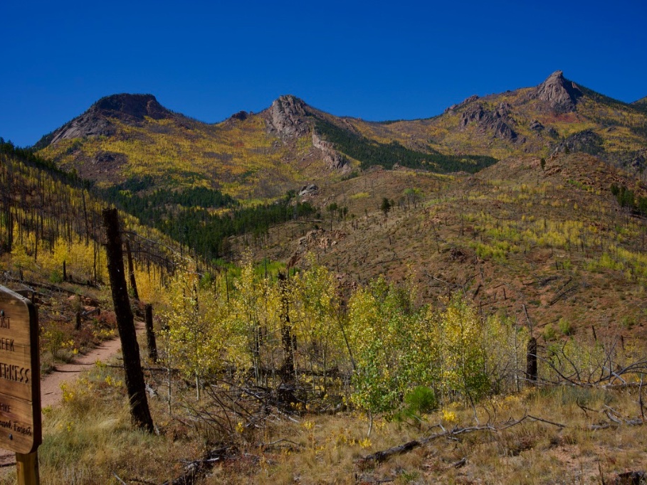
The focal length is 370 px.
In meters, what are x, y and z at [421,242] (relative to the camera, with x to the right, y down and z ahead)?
(15.65, 0.10, 59.23)

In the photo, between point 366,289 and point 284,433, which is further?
point 366,289

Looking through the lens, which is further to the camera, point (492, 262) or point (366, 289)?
point (492, 262)

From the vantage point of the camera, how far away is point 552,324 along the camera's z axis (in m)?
37.9

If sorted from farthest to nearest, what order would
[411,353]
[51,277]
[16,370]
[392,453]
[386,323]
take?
[51,277], [386,323], [411,353], [392,453], [16,370]

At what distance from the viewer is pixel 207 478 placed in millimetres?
7440

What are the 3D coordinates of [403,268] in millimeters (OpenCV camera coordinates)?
(11577, 3806, 53569)

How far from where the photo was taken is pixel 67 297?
31.6 metres

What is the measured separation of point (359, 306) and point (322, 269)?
3575 millimetres

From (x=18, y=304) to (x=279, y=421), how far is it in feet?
32.2

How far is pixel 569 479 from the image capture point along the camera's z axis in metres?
5.86

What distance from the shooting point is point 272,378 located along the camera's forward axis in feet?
58.7

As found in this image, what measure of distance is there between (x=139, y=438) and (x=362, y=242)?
205ft

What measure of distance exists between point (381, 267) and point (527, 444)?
48698 mm

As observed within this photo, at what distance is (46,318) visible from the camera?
23.0m

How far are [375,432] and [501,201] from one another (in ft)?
239

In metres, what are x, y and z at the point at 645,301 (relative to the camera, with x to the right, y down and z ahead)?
(32.01, 5.94, 36.74)

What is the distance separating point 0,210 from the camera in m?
74.1

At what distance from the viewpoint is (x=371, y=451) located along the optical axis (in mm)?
8544

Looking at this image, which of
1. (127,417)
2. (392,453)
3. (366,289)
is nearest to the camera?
(392,453)

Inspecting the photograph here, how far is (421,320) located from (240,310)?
8.93 m

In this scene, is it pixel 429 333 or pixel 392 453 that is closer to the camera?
pixel 392 453

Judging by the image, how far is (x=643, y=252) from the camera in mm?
55285
